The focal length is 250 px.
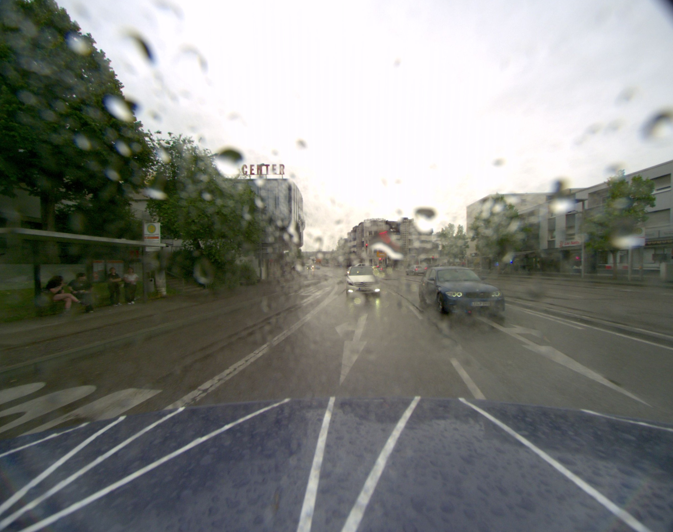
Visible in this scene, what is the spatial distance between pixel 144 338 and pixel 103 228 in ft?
53.0

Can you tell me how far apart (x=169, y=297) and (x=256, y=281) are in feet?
33.8

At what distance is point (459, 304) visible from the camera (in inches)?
297

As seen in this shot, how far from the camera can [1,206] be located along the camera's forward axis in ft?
47.8

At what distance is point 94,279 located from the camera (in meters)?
9.21

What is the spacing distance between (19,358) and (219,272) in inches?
497

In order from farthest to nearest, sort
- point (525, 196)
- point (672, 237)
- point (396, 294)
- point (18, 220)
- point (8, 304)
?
point (525, 196), point (672, 237), point (18, 220), point (396, 294), point (8, 304)

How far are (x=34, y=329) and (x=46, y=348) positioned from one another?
2.49 meters

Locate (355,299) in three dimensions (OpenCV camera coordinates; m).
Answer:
(0.91, 1.67, 12.61)

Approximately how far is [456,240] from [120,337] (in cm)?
5072

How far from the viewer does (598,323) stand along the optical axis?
22.3 feet

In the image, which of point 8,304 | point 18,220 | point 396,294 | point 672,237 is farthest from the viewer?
point 672,237

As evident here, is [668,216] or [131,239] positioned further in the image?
[668,216]

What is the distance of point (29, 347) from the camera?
5262mm

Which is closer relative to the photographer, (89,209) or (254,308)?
(254,308)

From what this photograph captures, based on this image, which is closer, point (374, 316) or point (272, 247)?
point (374, 316)

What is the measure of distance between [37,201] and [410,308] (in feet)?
79.7

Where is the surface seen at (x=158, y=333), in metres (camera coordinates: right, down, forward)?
(-4.46, 1.69, 6.19)

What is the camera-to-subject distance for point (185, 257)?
16.5 m

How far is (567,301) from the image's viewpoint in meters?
10.6

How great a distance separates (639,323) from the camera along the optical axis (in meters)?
6.63

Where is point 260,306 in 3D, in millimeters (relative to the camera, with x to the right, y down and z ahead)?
(-3408, 1816, 11050)

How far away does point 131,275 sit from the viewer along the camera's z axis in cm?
1032
